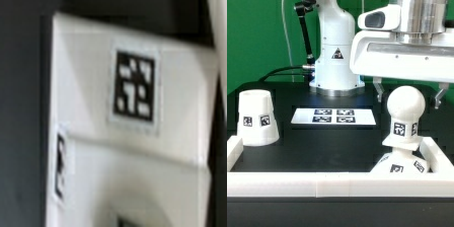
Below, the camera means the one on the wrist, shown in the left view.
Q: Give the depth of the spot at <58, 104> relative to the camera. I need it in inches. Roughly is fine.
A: 7 inches
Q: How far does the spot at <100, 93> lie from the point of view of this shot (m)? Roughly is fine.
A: 0.18 metres
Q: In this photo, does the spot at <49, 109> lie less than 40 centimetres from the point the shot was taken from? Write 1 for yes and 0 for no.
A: 1
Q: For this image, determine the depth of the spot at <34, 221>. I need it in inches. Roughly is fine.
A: 8 inches
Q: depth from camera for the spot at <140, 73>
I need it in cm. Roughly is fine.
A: 18 centimetres
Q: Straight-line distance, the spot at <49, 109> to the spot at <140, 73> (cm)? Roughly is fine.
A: 5 centimetres
